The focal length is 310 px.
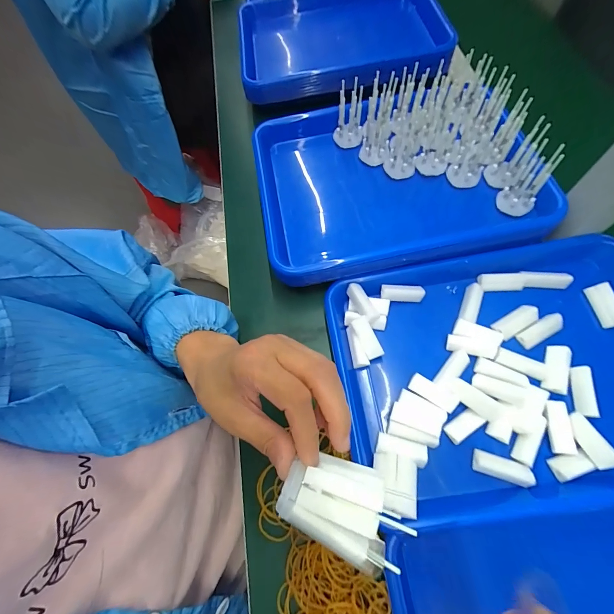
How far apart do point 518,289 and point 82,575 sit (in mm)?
449

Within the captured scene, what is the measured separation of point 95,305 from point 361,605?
334 millimetres

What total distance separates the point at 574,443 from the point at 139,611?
371 mm

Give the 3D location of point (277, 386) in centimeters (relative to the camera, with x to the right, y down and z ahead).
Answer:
(-1.8, 4.8, 18.4)

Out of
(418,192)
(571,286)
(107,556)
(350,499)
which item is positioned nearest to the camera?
(350,499)

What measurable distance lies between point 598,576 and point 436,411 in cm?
18.0

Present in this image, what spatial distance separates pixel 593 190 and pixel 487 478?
0.30 m

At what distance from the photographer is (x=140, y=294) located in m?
0.30

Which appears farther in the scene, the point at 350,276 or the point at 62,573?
the point at 350,276

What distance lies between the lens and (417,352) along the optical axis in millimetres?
340

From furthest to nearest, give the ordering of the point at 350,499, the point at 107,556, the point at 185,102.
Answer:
the point at 185,102 → the point at 107,556 → the point at 350,499

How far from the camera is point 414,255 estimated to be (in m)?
0.34

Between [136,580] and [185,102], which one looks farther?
[185,102]

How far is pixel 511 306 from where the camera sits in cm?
34.5

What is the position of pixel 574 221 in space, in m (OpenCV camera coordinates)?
(0.291, -0.092, 0.335)

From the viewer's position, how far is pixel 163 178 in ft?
3.29

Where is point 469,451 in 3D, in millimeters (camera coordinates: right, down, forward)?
(154, 137, 293)

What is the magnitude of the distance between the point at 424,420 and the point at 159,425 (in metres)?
0.23

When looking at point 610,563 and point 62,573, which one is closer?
point 62,573

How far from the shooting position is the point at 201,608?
0.870ft

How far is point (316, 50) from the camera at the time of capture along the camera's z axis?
0.63m

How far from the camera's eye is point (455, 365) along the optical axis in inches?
12.56

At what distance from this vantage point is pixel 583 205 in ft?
1.06
